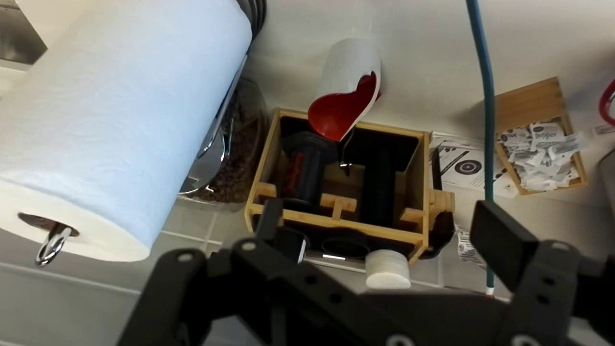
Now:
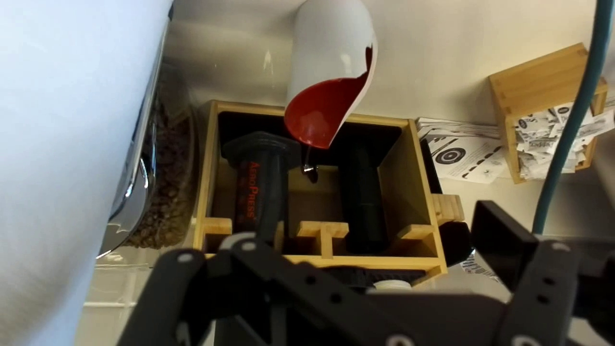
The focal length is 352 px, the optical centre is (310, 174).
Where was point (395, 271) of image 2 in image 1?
[388, 240]
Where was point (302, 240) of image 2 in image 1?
[325, 210]
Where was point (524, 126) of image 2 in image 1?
[505, 139]
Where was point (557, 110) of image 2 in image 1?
[533, 129]
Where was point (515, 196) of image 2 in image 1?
[539, 213]
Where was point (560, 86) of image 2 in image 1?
[533, 110]
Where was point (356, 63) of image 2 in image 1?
[351, 84]
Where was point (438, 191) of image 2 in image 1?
[438, 188]
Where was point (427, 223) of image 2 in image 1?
[420, 208]
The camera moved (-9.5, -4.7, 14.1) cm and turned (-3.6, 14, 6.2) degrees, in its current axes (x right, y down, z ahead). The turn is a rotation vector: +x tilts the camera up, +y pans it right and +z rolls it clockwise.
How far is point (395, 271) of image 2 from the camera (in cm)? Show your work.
Same point in image 1: (388, 240)
Lens distortion: small
Without the rotation = (388, 240) rotated by (3.6, -14, -6.2) degrees = (306, 212)
Shift in x = 306 - 395 = -89 px
Pixels from centre = 306 - 310 = -4 px
Depth = (focal length * move right - pixels from centre * move ahead) / shift = (352 * (-9.5) - (-4) * 14.1) / (-89) = (-3344 - (-56.4)) / (-89) = -3287.6 / (-89) = 36.9 cm
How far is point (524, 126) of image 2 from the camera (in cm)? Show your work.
Same point in image 1: (505, 139)
Lens distortion: small
Without the rotation = (505, 139) rotated by (3.6, -14, -6.2) degrees = (400, 106)
Shift in x = 400 - 524 = -124 px
Pixels from centre = 400 - 310 = 90 px
Depth = (focal length * move right - pixels from centre * move ahead) / shift = (352 * (-9.5) - 90 * 14.1) / (-124) = (-3344 - 1269) / (-124) = -4613 / (-124) = 37.2 cm
